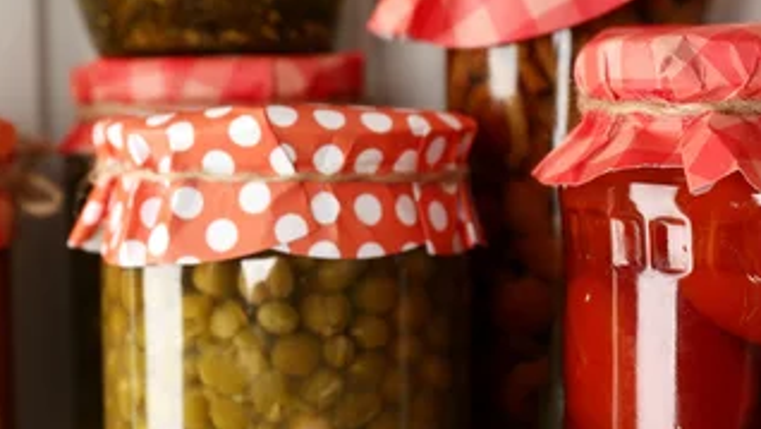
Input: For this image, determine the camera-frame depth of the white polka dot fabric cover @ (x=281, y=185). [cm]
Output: Approximately 48.2 cm.
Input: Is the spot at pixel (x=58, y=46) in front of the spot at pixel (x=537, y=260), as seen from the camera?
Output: No
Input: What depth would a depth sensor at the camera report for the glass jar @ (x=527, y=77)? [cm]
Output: 52.9 cm or so.
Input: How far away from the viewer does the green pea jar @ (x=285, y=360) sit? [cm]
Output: The depth is 48.7 cm.
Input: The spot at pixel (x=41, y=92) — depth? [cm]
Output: It's roughly 67.4 cm from the lens.
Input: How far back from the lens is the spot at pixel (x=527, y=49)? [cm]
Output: Maybe 52.8 cm.
